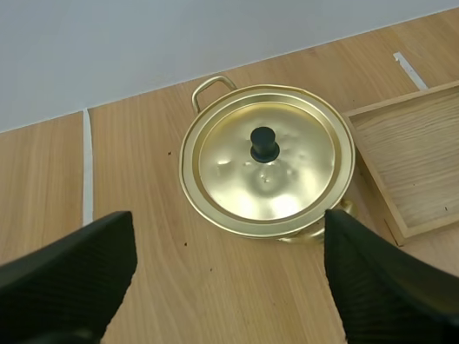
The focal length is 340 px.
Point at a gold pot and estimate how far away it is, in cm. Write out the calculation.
Location: (268, 155)
Endpoints: (181, 147), (351, 175)
Apparent span = √((351 - 181)² + (175 - 147)²) = 172 px
True span ≈ 16.7 cm
Depth = focal length · true span / apparent span = 340 · 16.7 / 172 = 33.0 cm
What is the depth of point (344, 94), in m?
0.45
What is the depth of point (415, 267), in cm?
7.6
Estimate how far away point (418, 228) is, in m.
0.32
